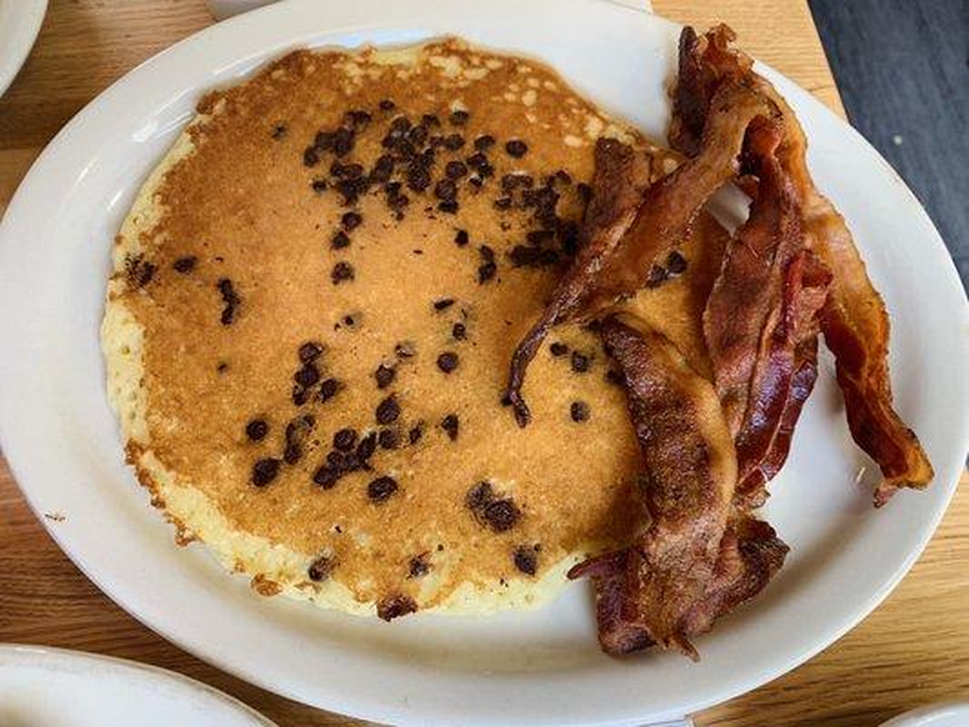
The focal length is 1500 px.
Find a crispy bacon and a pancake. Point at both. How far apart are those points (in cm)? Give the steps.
Crispy bacon: pixel (831, 248), depth: about 47.8 cm
Pancake: pixel (380, 329), depth: about 46.2 cm
Offset in the image plane: about 14.5 cm
Depth offset = 47.8 - 46.2 = 1.6 cm
Distance = sqrt(offset in the image plane^2 + depth offset^2) = sqrt(14.5^2 + 1.6^2) = 14.6 cm
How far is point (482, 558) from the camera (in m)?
0.446
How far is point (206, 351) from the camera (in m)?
0.459
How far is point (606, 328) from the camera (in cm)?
46.1
